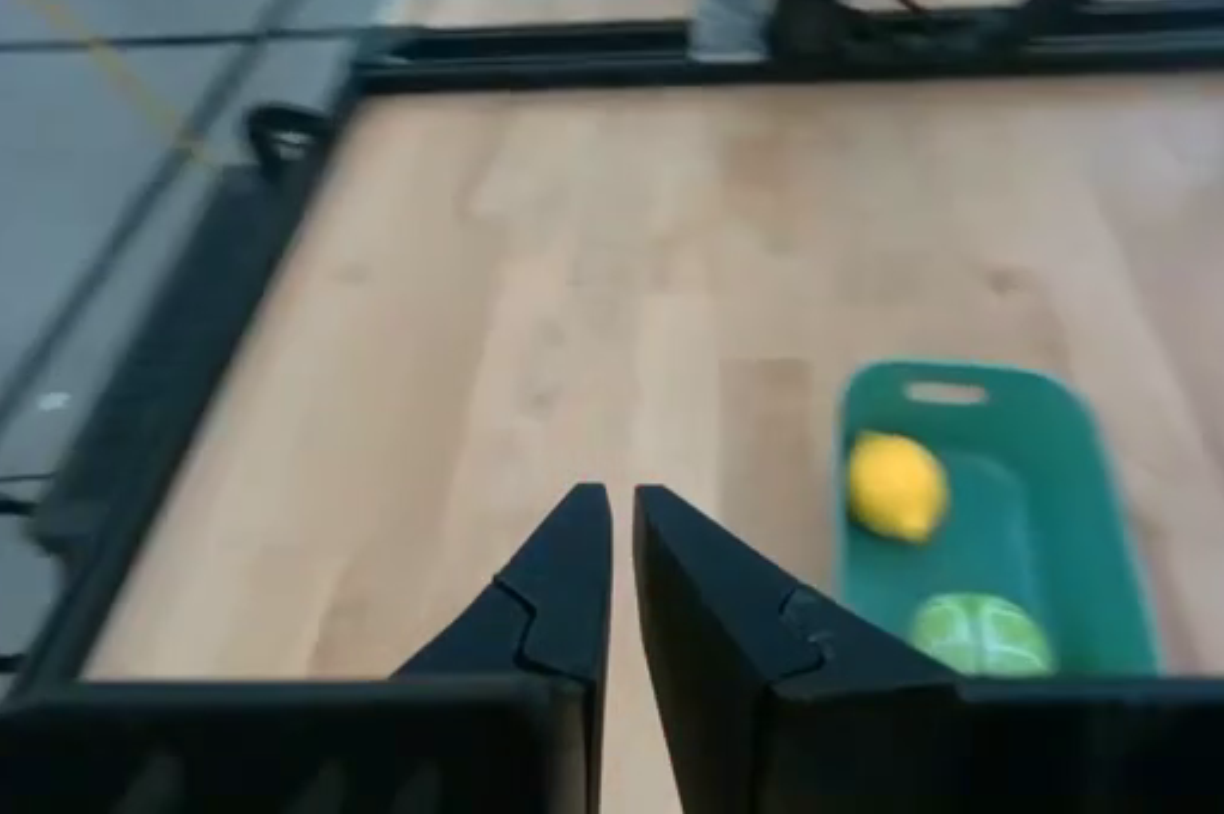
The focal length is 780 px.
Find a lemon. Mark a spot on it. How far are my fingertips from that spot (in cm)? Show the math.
Where the fingertips would meet: at (626, 526), depth ≈ 11.0 cm
Lemon: at (897, 484), depth ≈ 33.2 cm
Forward = object depth - fingertip depth = 33.2 - 11.0 = 22.2 cm
Right of the fingertips ≈ 13.7 cm
Down from the fingertips ≈ 2.1 cm
Straight-line distance = √(forward² + right² + down²) = √(22.2² + 13.7² + 2.1²) = 26.2 cm
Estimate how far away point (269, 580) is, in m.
0.38
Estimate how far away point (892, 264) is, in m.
0.46
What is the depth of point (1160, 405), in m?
0.39
